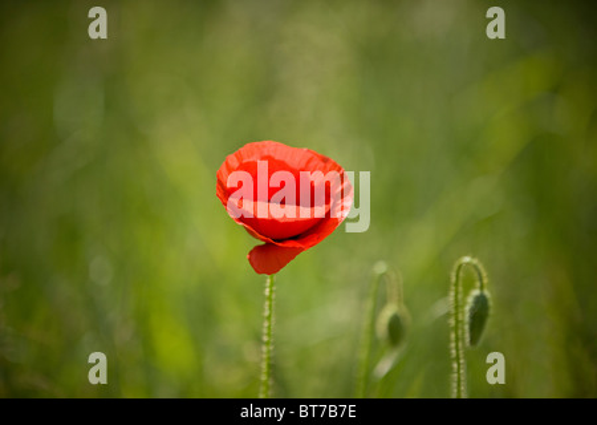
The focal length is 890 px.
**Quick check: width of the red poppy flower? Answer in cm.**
4.8

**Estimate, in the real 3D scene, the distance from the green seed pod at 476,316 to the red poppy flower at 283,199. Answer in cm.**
9.8

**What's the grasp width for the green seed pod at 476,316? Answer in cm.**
0.8

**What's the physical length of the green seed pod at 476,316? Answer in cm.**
2.3

